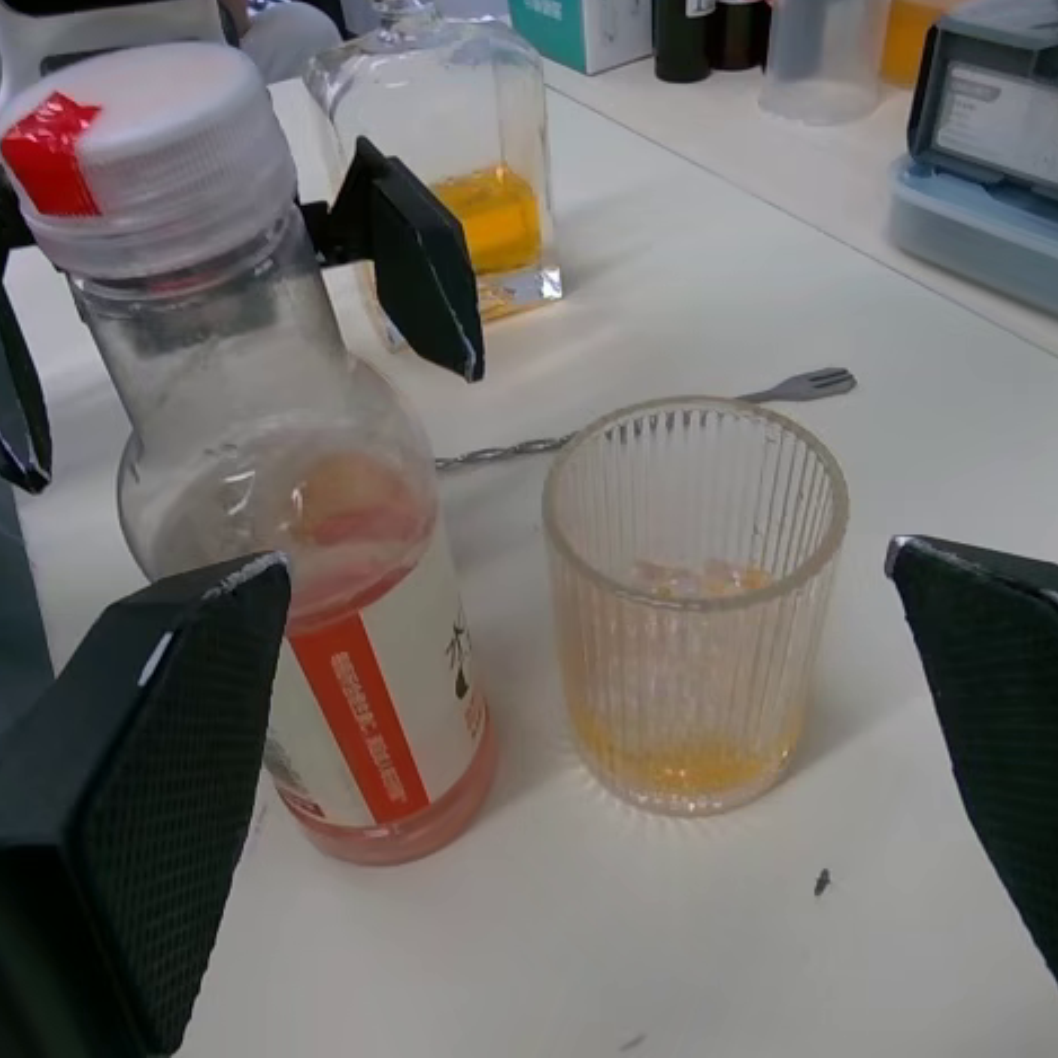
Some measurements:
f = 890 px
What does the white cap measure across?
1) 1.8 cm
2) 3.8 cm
2
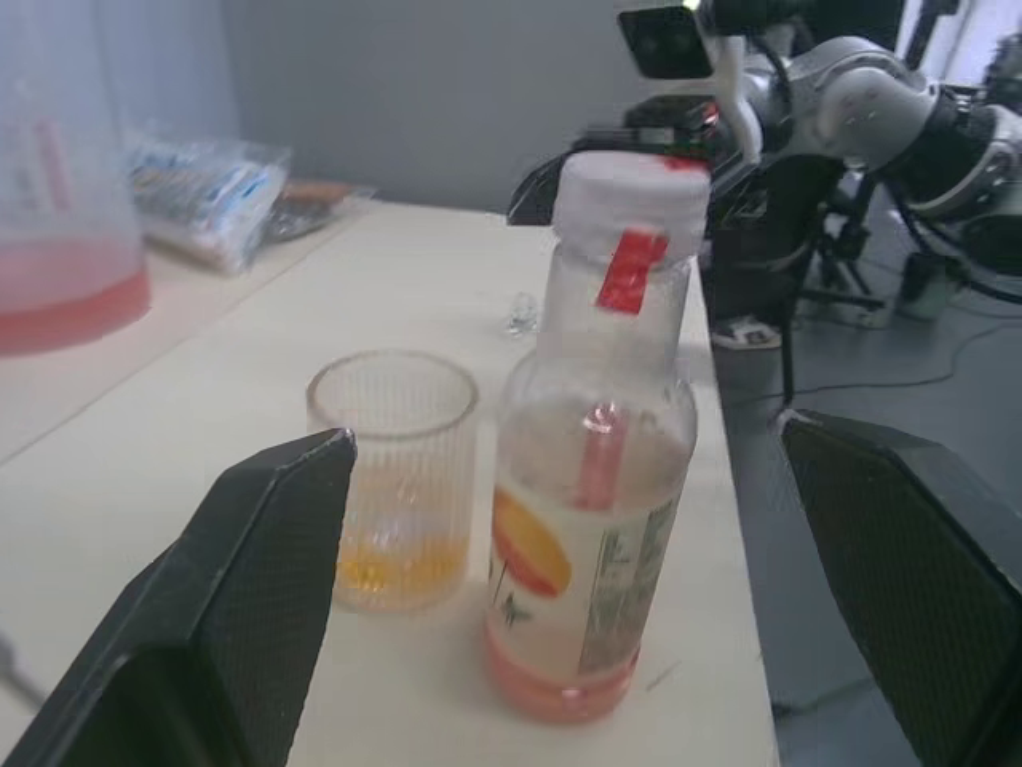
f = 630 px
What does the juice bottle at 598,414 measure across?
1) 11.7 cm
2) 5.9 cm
2
